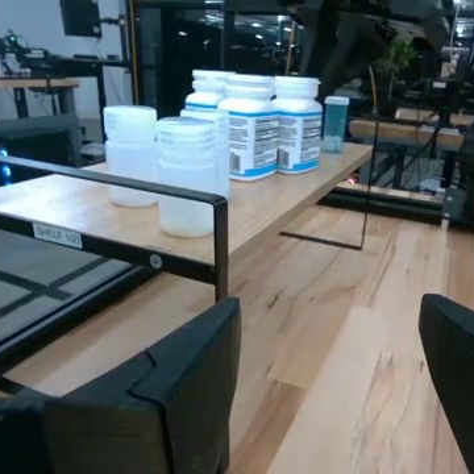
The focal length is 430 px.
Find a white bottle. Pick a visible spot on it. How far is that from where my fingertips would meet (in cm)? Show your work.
Where the fingertips would meet: pixel (330, 316), depth: about 11.0 cm
White bottle: pixel (296, 90), depth: about 36.9 cm
Forward = object depth - fingertip depth = 36.9 - 11.0 = 25.9 cm
Right of the fingertips: about -0.5 cm
Down from the fingertips: about -15.1 cm
Straight-line distance = sqrt(forward^2 + right^2 + down^2) = sqrt(25.9^2 + (-0.5)^2 + (-15.1)^2) = 30.0 cm
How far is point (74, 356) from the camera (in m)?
0.361
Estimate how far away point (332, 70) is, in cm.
39.2
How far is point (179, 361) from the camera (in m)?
0.070
